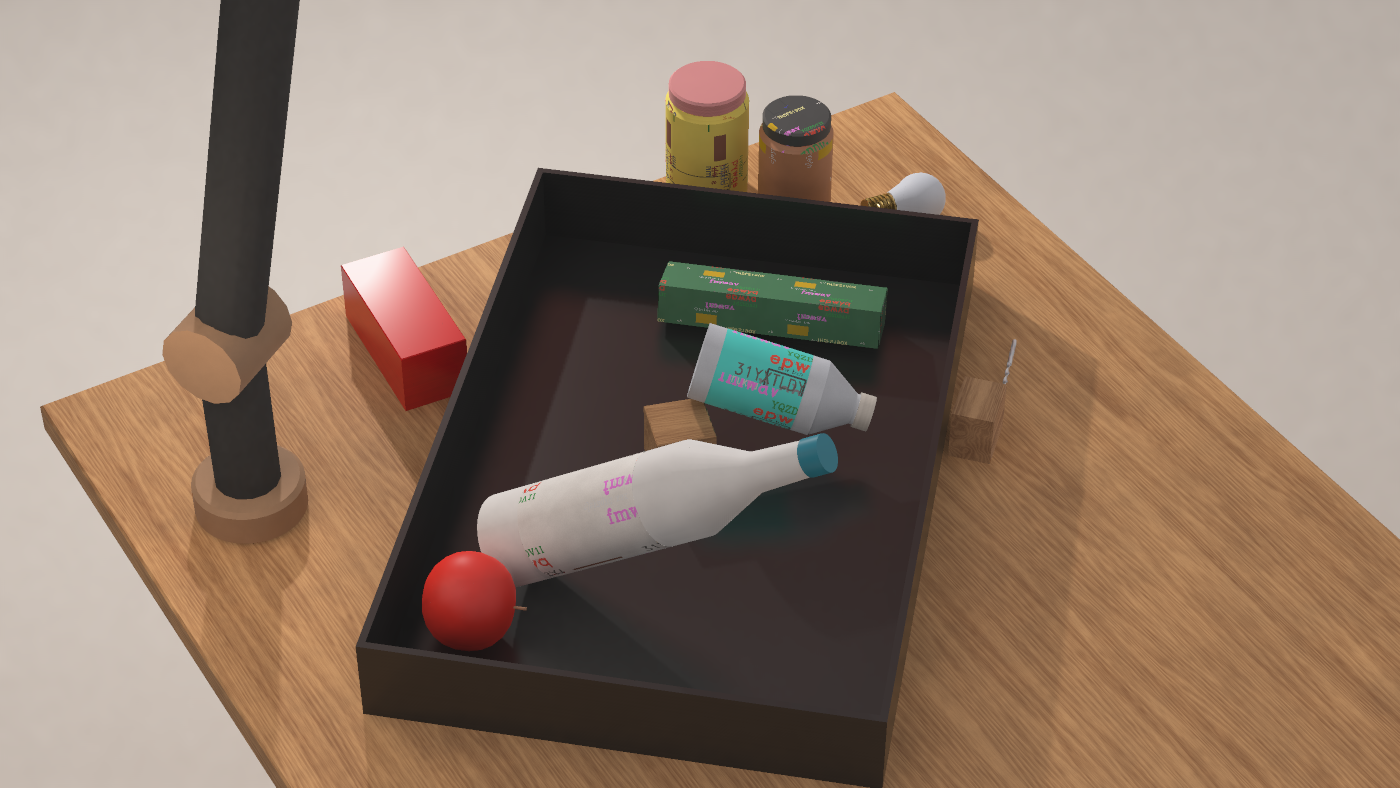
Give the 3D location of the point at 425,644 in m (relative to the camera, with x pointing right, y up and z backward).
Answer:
(-0.215, -0.196, -2.182)

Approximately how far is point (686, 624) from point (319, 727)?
29.8cm

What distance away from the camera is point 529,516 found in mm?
2165

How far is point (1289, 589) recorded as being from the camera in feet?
7.328

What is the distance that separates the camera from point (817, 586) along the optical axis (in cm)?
223.0

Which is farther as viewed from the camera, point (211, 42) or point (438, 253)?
point (211, 42)

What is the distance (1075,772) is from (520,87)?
6.321 ft

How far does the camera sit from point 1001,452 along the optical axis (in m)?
2.352

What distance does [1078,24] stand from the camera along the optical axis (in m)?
3.923

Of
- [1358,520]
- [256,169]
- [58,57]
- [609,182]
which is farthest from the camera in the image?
[58,57]

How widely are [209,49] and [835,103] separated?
873mm

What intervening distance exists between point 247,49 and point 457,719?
53.5 centimetres

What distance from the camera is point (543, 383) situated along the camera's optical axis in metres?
2.411

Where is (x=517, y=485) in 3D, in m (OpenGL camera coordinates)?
(-0.152, -0.076, -2.316)

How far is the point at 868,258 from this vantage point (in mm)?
2512

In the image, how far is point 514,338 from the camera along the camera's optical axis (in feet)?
8.055

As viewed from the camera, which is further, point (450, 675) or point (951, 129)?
point (951, 129)
